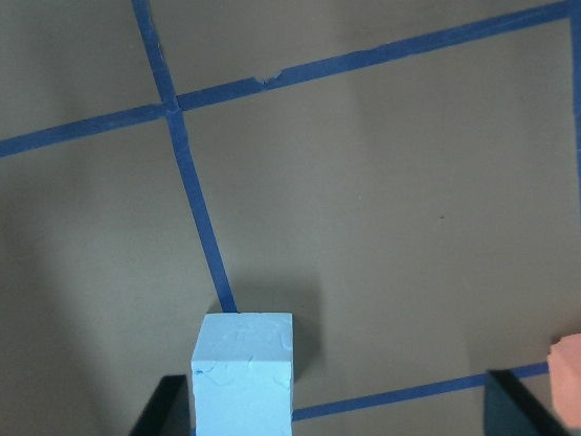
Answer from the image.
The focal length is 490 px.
Of the spot at pixel x=542, y=285 and the spot at pixel x=36, y=27, the one in front from the camera's view is the spot at pixel x=36, y=27.
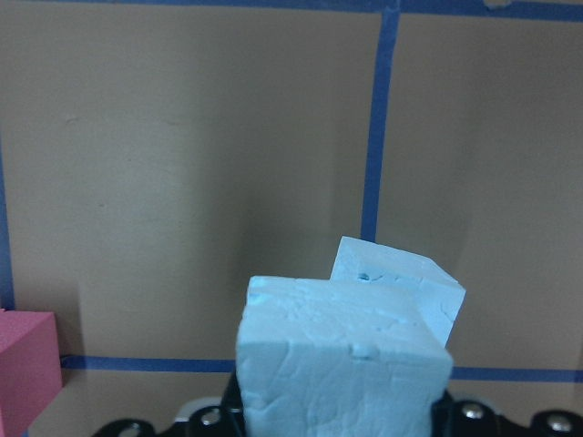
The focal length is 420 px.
Of the spot at pixel x=254, y=351 and the spot at pixel x=516, y=193, the one in front from the camera's view is the spot at pixel x=254, y=351.
